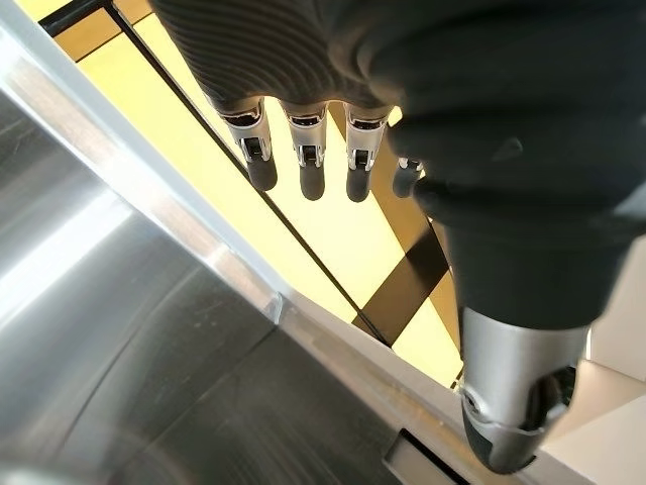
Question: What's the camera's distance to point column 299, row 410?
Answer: Looks like 21.6 centimeters.

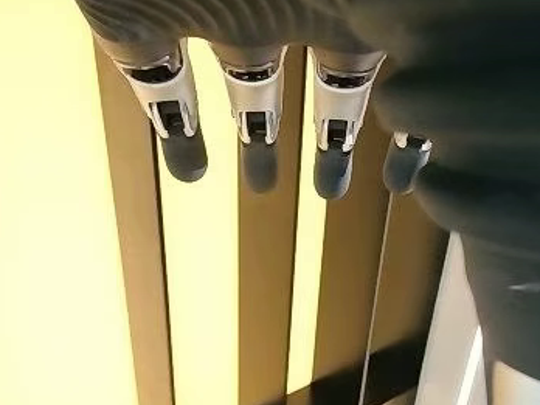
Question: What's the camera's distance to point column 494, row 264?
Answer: Looks like 6.5 centimeters.

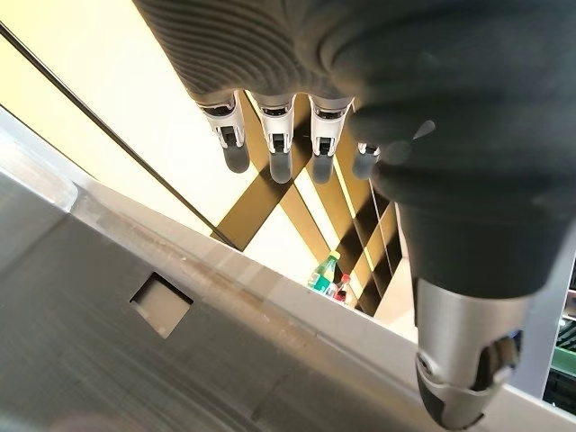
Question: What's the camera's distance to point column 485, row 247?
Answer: Looks like 5.7 centimeters.

